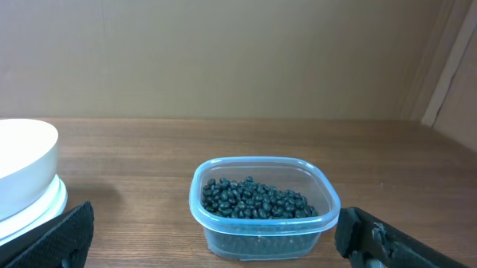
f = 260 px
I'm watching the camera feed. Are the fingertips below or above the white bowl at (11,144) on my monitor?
Below.
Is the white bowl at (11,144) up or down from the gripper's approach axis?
Down.
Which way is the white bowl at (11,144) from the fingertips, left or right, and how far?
Left: 29.6 centimetres.
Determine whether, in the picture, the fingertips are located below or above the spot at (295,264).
Above.
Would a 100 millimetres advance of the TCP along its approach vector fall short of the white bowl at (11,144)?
Yep.
